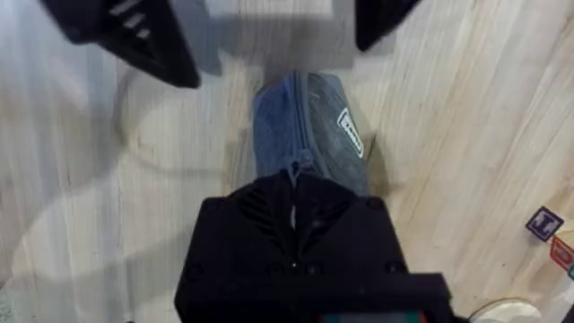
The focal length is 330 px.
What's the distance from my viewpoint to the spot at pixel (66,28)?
0.136 m

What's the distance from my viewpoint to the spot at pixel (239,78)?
0.276 m

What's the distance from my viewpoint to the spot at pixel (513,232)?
0.363 m

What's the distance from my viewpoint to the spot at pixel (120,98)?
0.275 m

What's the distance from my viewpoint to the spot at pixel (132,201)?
0.314 m

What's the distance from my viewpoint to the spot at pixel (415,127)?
0.305 m

